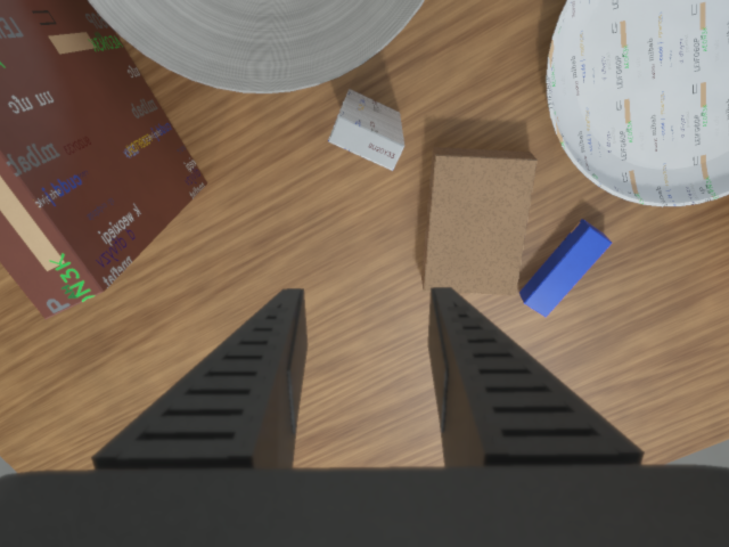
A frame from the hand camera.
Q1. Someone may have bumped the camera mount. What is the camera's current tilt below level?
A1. 66 degrees

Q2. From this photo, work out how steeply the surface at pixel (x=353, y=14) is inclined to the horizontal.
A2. 44 degrees

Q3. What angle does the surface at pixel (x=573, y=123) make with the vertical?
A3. 67 degrees

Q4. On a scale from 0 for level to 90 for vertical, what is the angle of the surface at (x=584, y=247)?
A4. 0 degrees

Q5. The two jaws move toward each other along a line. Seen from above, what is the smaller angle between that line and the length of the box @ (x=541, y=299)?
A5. 56 degrees

